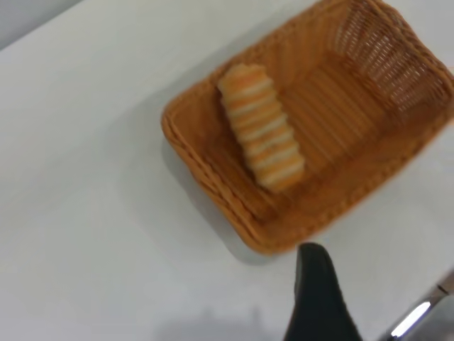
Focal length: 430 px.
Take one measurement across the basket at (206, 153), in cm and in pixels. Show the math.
True size ≈ 29.6 cm
Edges: (207, 194), (417, 38)
Apparent size = √((417 - 207)² + (194 - 38)²) = 262 px
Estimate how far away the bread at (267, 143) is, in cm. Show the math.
True size ≈ 14.6 cm
Edges: (235, 65), (286, 187)
Apparent size = √((286 - 235)² + (187 - 65)²) = 132 px
Distance from the camera = focal length × true size / apparent size = 430 × 14.6 / 132 = 47.6 cm
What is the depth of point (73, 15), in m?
0.592
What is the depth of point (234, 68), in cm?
47.1
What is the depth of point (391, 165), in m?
0.450
